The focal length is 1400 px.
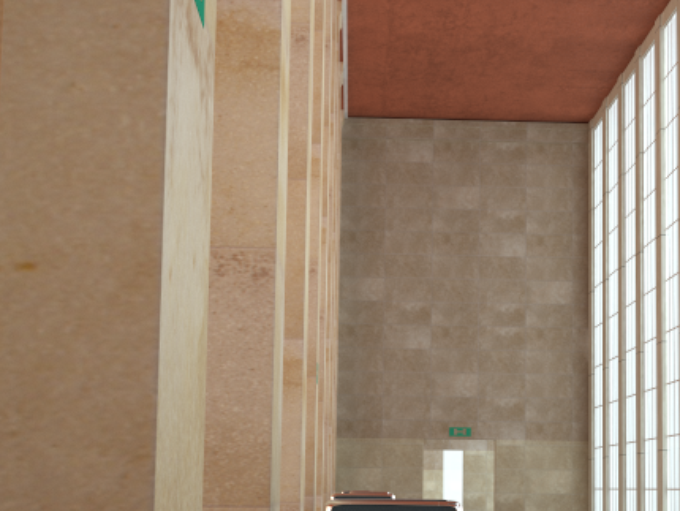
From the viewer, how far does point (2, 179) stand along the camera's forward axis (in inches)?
184

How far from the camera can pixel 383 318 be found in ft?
193

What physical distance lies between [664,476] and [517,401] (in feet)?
48.5

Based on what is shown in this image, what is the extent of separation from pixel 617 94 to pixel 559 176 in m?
6.74

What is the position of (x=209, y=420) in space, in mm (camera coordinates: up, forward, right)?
(-1306, 11110, -1029)

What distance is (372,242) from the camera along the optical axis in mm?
59419

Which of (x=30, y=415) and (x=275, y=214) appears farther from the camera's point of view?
(x=275, y=214)

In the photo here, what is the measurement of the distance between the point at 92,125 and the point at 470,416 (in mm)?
54298

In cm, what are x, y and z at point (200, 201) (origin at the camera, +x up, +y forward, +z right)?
(21, 574, -56)

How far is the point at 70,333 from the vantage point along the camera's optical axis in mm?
4599

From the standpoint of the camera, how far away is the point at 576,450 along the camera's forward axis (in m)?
57.9

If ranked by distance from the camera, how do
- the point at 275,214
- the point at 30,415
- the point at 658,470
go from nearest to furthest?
the point at 30,415, the point at 275,214, the point at 658,470

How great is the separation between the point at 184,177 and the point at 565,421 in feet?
178

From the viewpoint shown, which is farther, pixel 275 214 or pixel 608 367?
pixel 608 367

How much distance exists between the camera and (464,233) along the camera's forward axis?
195 feet

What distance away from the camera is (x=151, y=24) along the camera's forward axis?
477 centimetres

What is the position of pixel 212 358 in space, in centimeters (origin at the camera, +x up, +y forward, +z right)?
(-82, 1119, -101)

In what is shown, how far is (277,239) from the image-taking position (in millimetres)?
11472

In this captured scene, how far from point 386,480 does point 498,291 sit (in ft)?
30.3

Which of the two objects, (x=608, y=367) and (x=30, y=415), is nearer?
(x=30, y=415)

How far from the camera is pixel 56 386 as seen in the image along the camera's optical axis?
4.57 meters

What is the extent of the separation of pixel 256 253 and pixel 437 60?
136ft

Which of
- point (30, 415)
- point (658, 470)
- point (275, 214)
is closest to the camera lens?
point (30, 415)
